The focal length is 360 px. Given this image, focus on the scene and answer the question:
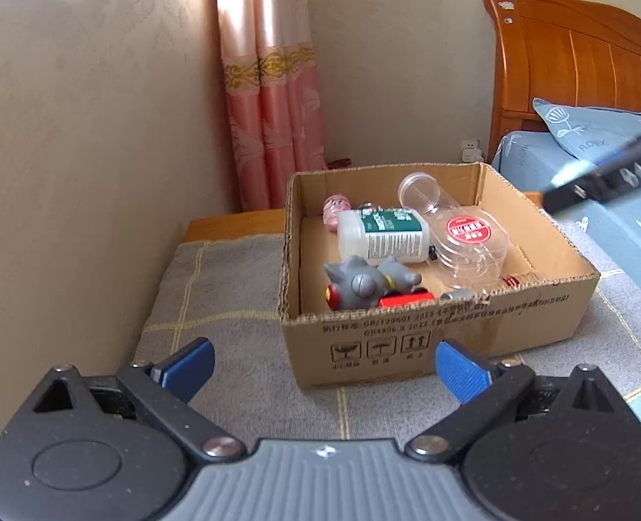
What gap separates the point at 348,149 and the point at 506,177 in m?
0.625

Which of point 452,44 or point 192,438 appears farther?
point 452,44

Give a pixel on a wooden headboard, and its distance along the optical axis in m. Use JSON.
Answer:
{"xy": [582, 66], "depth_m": 0.968}

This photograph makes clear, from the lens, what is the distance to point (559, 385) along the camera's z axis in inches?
3.08

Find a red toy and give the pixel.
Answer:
(405, 300)

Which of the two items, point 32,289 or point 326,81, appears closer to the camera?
point 32,289

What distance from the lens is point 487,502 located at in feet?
0.135

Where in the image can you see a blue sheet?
[639,233]

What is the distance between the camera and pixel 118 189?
0.308 m

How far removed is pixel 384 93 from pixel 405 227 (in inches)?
43.71

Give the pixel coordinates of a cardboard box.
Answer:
(429, 343)

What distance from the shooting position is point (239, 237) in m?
0.430

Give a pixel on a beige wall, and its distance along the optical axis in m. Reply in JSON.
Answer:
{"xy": [67, 152], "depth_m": 0.222}

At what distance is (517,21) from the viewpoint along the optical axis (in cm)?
92.9

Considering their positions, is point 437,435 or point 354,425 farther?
point 354,425

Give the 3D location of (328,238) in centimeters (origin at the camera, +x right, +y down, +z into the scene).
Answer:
(0.9, -2.4, 39.2)

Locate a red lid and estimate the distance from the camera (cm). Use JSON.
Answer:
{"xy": [467, 235], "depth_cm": 30.0}

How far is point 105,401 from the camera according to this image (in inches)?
3.22

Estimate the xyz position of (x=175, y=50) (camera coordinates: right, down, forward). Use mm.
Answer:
(-219, -313, 429)

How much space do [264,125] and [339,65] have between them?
70.1 centimetres

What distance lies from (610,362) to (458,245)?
18.7 centimetres

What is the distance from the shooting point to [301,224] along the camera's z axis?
0.419 metres

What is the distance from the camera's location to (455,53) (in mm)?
1125
